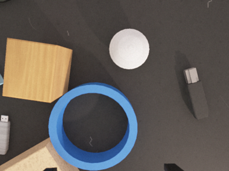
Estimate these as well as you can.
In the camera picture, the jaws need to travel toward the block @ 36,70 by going up.
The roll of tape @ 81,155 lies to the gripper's left.
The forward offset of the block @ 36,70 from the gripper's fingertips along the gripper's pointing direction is 40 millimetres.
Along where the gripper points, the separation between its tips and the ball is 60 millimetres.
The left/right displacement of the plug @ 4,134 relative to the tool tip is 119 millimetres left.
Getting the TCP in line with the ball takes 17 millimetres right and 80 millimetres up.
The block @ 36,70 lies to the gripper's left.
